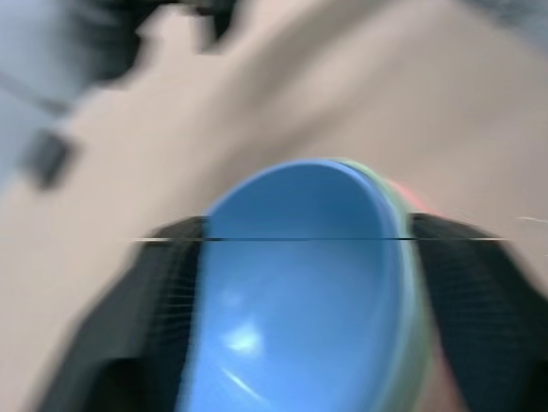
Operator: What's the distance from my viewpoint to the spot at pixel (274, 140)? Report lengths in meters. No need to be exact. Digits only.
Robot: 0.33
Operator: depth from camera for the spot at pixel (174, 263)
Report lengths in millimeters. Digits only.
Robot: 76
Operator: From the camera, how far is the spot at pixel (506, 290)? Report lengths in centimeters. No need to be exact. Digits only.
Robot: 7
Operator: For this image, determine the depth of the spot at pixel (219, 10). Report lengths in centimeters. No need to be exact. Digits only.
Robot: 21
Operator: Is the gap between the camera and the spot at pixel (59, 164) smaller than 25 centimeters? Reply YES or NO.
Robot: NO
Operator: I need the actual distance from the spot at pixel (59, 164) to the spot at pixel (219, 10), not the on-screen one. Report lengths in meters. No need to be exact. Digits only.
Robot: 0.49
